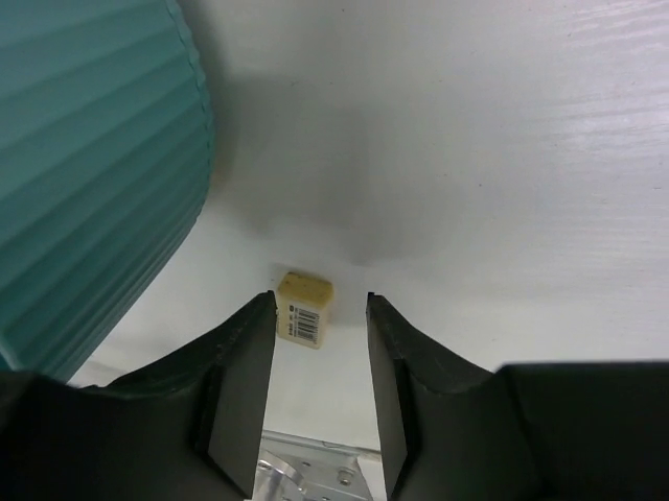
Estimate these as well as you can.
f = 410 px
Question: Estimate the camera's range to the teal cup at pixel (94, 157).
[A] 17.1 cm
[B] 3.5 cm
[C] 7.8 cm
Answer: [C]

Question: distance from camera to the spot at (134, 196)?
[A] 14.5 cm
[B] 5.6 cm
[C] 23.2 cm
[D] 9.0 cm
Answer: [D]

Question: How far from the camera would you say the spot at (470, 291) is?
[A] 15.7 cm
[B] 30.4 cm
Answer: [A]

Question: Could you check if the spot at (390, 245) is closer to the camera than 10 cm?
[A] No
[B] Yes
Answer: [A]

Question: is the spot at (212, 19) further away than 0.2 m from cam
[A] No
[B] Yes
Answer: [A]

